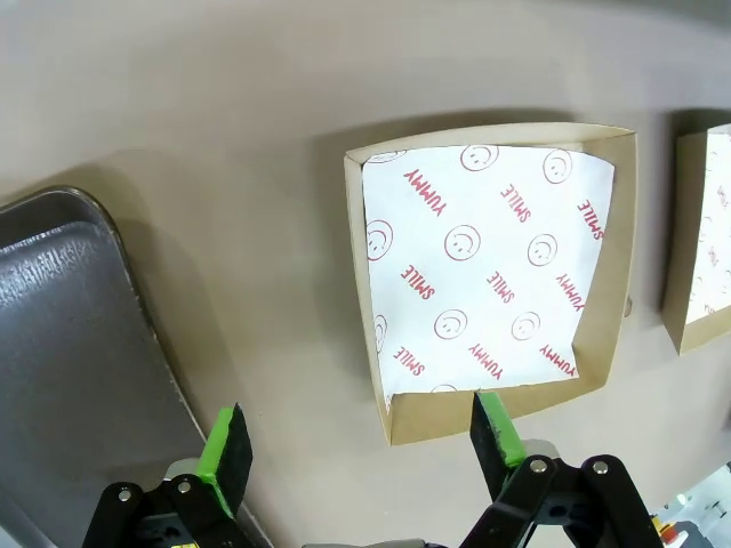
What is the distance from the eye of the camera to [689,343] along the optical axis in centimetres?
21.4

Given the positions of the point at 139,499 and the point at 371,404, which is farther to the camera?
the point at 371,404

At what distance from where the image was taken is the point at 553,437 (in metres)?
0.260

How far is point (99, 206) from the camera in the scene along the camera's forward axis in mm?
136

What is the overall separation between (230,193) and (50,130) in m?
0.098

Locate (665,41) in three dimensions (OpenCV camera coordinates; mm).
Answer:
(170, -134, 160)

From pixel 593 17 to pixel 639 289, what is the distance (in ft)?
0.530

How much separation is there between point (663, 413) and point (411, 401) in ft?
0.804

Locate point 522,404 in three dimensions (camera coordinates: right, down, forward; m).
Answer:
(0.086, 0.069, 0.208)

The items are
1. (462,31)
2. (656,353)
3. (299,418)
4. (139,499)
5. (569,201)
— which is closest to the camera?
(139,499)

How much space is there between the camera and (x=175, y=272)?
180 millimetres

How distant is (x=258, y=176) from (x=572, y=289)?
0.173 metres

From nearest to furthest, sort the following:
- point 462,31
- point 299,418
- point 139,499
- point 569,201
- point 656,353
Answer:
point 139,499 < point 462,31 < point 569,201 < point 299,418 < point 656,353

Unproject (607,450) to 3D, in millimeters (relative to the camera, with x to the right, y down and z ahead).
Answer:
(200, 142, 281)

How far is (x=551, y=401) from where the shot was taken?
20.8cm

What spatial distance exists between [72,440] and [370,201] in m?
0.239

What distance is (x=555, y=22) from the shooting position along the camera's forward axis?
0.509 feet

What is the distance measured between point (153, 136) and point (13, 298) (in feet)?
0.415

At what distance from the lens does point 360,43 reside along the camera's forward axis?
0.153m

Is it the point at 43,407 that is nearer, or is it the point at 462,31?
the point at 462,31

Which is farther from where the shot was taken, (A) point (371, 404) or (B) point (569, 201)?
(A) point (371, 404)

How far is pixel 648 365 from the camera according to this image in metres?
0.249

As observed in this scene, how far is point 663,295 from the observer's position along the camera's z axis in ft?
0.738
